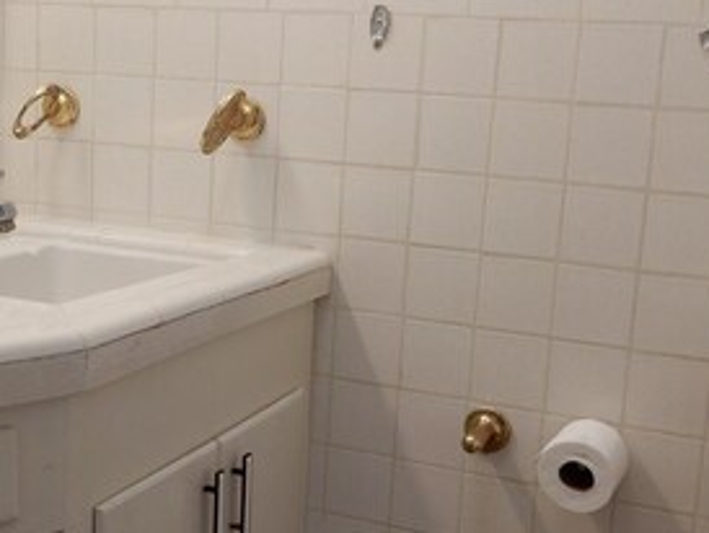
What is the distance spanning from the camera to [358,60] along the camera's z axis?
167cm

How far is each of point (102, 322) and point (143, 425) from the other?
6.9 inches

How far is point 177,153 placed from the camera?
1788 mm

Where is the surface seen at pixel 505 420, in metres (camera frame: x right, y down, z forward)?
(0.22, 0.22, 1.66)

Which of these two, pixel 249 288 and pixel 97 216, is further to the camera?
pixel 97 216

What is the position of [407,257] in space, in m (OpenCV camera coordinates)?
(0.08, -0.01, 1.68)

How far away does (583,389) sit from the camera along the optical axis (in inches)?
63.8

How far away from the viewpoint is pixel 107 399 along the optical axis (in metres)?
1.19

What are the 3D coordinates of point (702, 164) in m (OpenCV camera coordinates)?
(0.45, -0.13, 1.53)

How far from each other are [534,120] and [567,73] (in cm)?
8

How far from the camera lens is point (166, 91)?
1780 mm

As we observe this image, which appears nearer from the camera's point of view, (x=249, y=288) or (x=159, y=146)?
(x=249, y=288)

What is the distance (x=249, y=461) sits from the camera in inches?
60.5

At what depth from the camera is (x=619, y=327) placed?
159 cm

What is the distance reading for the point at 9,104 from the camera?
1.89 metres

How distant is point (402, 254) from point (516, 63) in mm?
317

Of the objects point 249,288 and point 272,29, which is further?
point 272,29

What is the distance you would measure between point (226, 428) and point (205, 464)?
0.07 m

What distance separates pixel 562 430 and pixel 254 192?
579 mm

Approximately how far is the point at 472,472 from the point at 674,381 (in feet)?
1.06

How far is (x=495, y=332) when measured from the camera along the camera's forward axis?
5.42ft
